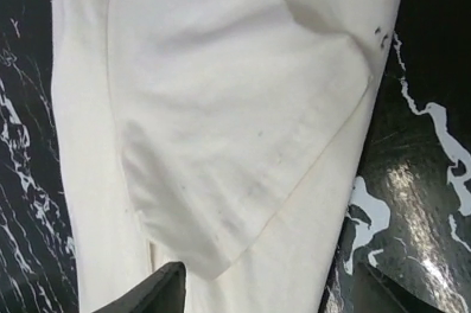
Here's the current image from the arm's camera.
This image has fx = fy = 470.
- gripper tip distance to the cloth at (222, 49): 0.14 m.
